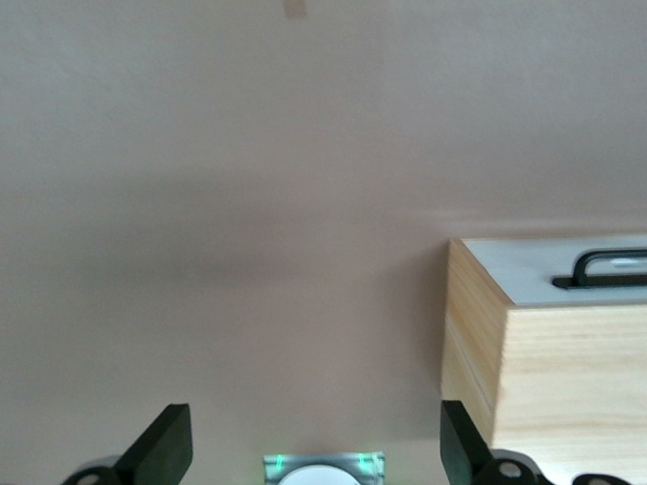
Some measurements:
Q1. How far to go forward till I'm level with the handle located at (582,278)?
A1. about 0.238 meters

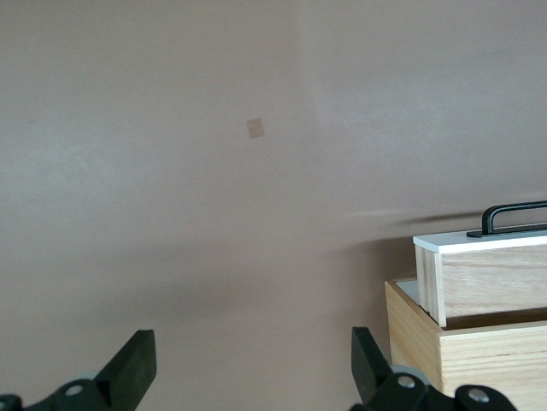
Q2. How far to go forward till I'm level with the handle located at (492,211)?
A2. about 0.232 meters

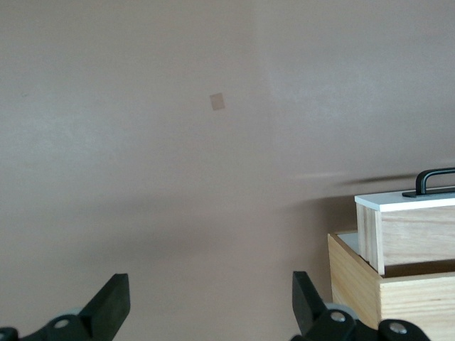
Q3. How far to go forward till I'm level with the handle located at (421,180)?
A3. about 0.216 meters

